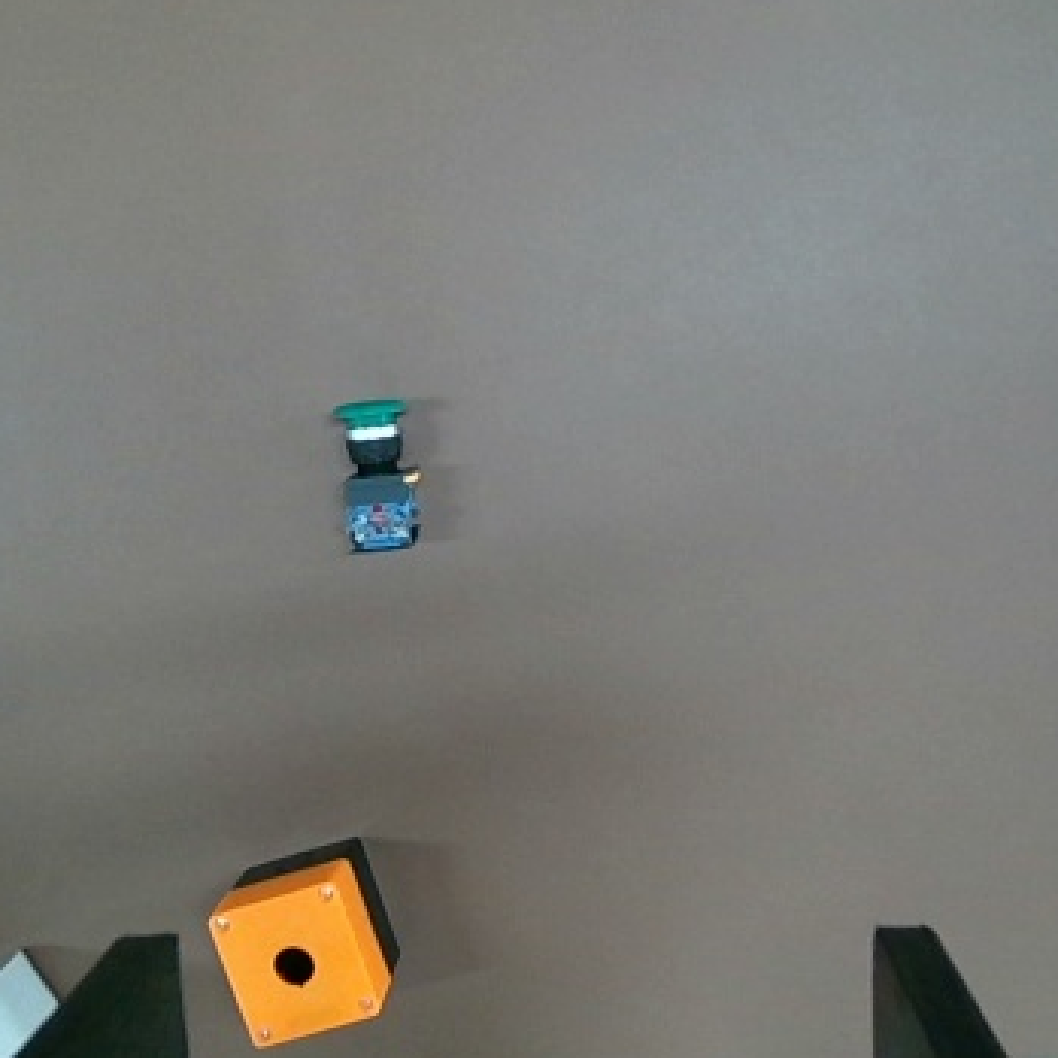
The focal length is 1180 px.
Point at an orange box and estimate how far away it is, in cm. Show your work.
Location: (301, 929)
Endpoints: (278, 863), (333, 1027)
Apparent span = sqrt((333 - 278)^2 + (1027 - 863)^2) = 173 px
Real span ≈ 9.2 cm
Distance from the camera = focal length * real span / apparent span = 1180 * 9.2 / 173 = 62.8 cm
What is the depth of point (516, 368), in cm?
63.6
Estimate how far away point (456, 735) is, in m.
0.663
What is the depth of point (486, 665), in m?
0.657
